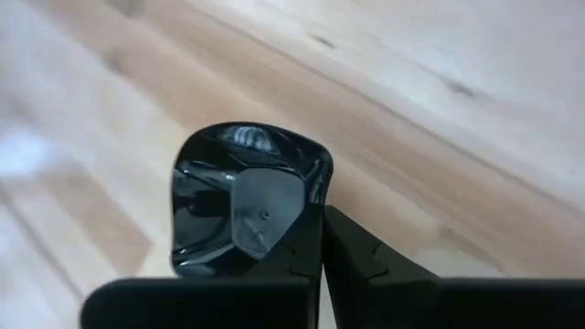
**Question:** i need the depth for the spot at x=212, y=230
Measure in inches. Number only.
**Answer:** 4.8

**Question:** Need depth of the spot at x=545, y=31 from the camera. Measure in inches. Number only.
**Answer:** 4.9

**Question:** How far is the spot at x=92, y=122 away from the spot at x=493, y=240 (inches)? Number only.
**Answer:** 11.3

